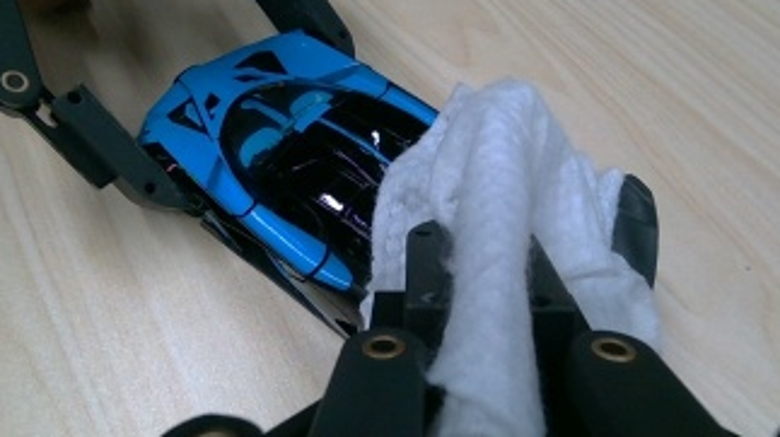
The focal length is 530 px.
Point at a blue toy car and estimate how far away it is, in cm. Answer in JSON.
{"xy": [278, 129], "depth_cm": 14.3}
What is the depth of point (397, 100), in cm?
15.1
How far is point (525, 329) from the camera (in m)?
0.071
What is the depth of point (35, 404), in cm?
13.0
